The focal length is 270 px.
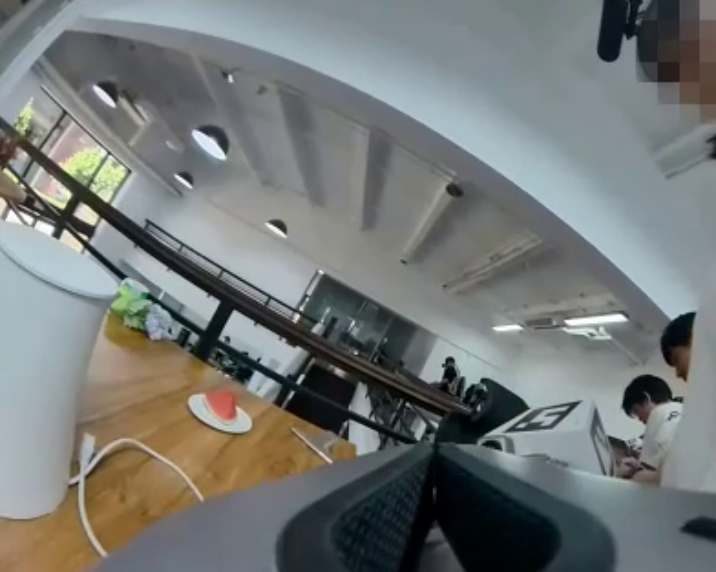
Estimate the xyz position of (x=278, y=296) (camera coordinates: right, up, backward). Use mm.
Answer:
(-1769, -229, -6240)

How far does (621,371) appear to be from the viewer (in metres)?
3.041

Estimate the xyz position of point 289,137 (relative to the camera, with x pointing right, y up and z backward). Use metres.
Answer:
(-1.222, 2.482, -4.522)

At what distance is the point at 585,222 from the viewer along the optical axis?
1.247 m

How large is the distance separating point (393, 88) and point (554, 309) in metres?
4.745

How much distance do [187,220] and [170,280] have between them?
1.455 meters

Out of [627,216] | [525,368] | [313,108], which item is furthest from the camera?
[525,368]

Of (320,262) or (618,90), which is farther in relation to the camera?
(320,262)

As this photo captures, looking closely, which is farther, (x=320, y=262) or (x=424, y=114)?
(x=320, y=262)

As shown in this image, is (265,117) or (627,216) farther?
(265,117)

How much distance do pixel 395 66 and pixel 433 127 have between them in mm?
487

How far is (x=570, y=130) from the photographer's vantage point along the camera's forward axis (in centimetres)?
137.9

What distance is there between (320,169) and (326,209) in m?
1.121

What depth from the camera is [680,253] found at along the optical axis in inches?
48.43

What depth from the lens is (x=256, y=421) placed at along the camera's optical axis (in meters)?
0.680

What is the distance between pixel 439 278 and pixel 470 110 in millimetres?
5145

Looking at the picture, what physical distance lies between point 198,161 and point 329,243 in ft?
12.510

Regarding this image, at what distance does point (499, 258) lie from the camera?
13.955 feet

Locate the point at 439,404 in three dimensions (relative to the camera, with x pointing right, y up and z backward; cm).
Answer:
(37.3, -57.2, -120.5)

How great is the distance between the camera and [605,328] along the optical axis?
302.1cm

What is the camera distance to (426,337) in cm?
633.0

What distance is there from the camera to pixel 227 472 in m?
0.411

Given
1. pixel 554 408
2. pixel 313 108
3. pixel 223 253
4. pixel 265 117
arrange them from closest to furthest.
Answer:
pixel 554 408, pixel 313 108, pixel 265 117, pixel 223 253
